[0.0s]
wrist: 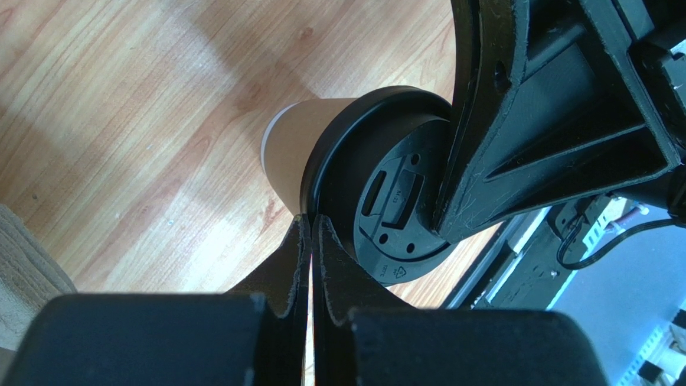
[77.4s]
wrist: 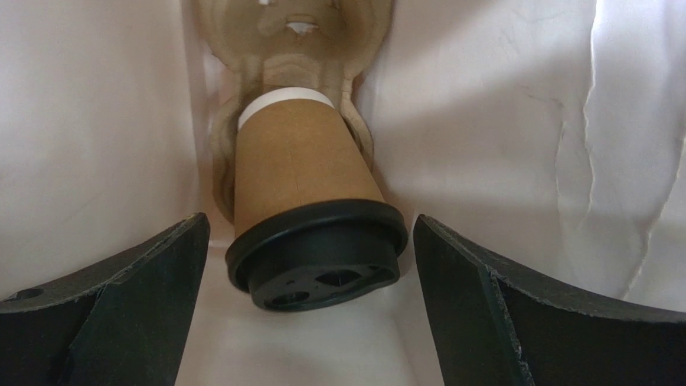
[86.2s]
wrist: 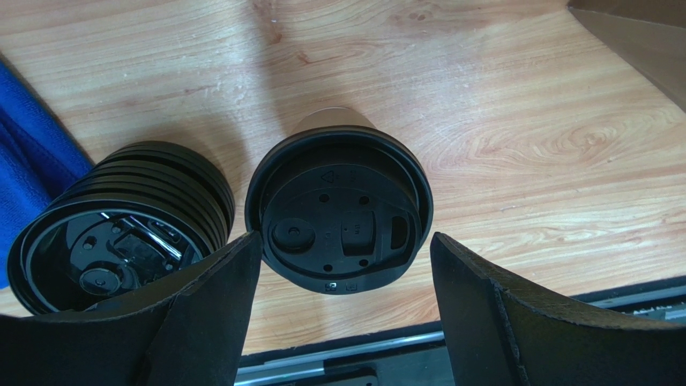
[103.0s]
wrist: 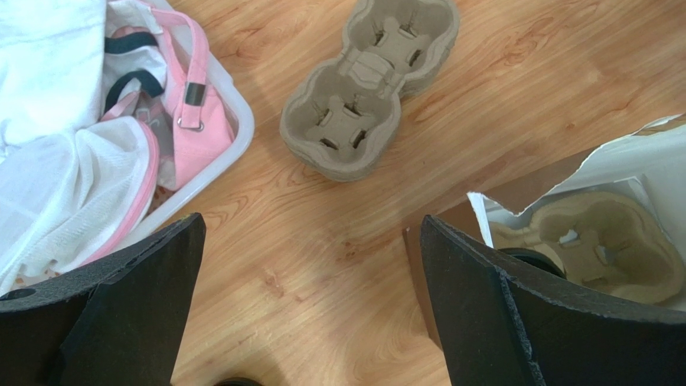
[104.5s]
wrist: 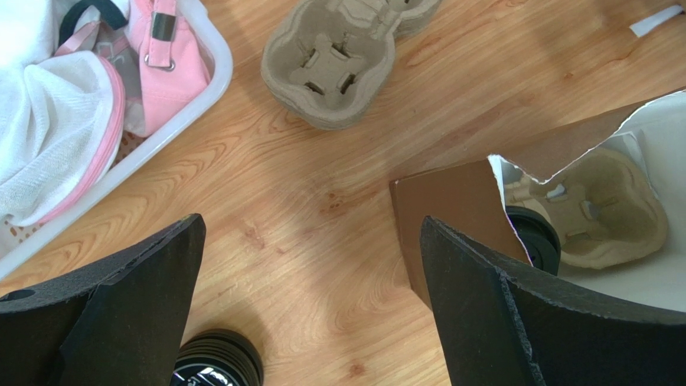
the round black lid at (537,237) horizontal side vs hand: Right.
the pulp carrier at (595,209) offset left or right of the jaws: Right by 27.0 cm.
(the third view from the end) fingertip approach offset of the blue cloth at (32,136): 8.5 cm.
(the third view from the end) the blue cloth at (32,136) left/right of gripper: Left.
